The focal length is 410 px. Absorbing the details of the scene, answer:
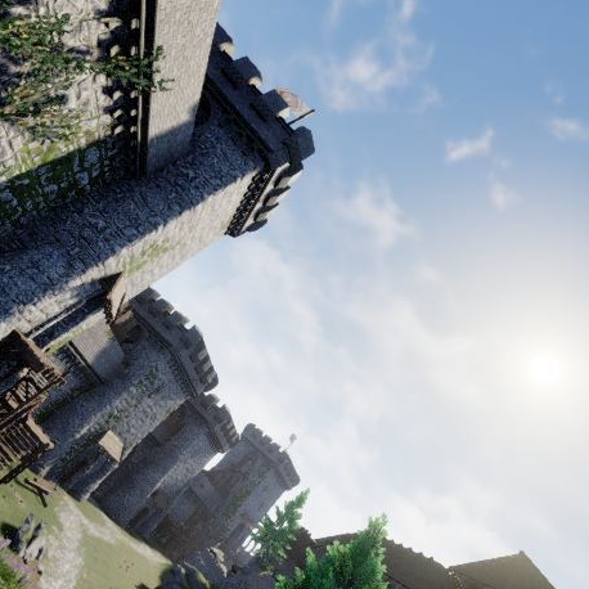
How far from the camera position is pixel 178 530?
2445 inches

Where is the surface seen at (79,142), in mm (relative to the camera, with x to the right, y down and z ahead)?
(-7895, -5690, 15258)

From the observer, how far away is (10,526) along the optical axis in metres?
24.4

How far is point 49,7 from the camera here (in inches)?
392

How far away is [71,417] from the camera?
37906 mm

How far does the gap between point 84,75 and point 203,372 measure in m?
37.9

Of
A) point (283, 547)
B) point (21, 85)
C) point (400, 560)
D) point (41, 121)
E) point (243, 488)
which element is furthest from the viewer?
point (243, 488)

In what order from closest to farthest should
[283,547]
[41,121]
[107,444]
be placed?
1. [41,121]
2. [107,444]
3. [283,547]

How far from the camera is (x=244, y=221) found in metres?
29.6

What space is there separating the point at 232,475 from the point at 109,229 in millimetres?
68773

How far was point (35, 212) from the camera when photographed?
17.4m

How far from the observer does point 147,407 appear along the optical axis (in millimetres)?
44470

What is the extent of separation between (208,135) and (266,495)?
76546 millimetres

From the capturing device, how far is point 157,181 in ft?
66.1

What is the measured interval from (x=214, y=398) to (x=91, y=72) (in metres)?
52.0

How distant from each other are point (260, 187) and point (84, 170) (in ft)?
33.2

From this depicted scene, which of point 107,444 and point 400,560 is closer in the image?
point 400,560

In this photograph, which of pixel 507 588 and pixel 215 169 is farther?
pixel 507 588

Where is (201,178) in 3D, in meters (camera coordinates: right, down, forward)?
(-4.74, -6.07, 20.99)

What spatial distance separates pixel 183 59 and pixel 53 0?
16.1 feet

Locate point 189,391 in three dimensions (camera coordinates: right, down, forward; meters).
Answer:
(-11.69, 10.63, 48.51)

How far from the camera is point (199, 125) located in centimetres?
2161

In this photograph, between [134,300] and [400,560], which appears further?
[134,300]
